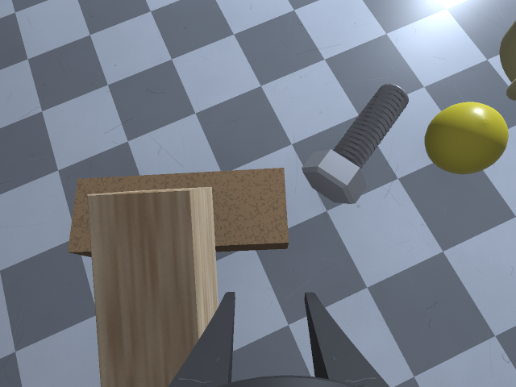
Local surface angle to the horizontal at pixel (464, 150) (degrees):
50
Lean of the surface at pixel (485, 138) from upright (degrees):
65
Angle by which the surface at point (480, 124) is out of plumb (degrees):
81
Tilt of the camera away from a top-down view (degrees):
17
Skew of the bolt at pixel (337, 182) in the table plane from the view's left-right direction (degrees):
53
